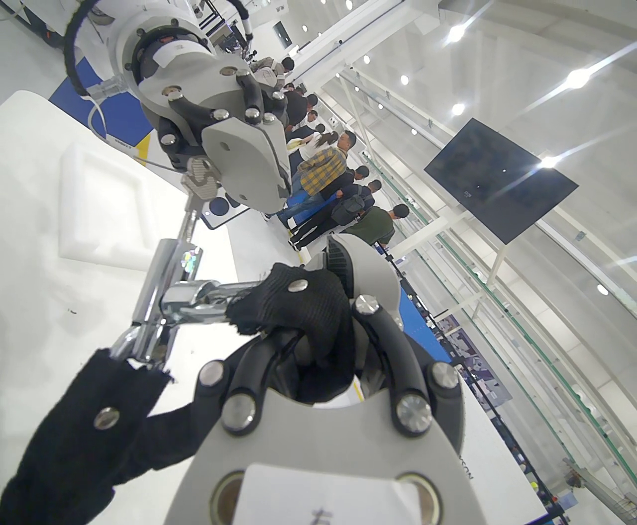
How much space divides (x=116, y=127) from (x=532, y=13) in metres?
3.824

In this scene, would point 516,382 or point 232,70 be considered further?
point 516,382

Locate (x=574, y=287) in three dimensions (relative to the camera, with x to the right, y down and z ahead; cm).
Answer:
(366.0, 55.8, 347.4)

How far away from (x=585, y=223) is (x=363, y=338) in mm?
4382

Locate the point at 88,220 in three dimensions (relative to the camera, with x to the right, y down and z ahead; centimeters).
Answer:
(-38.7, -4.8, 34.7)

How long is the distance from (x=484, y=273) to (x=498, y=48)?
354.6 cm

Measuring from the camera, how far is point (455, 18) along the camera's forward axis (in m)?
3.121

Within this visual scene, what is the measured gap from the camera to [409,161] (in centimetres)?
515.6

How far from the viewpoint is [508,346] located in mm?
4405

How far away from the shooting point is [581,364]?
11.995ft

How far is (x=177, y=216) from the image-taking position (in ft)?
2.116

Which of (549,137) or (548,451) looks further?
(548,451)

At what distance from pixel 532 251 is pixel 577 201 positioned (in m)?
1.219

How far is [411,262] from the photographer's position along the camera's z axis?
197.33 inches

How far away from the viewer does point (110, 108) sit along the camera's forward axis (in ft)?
3.835

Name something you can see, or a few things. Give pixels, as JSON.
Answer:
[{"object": "key", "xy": [189, 219]}, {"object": "lock", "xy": [158, 270]}]

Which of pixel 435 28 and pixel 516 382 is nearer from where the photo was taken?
pixel 435 28

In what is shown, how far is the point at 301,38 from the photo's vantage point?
5237 millimetres
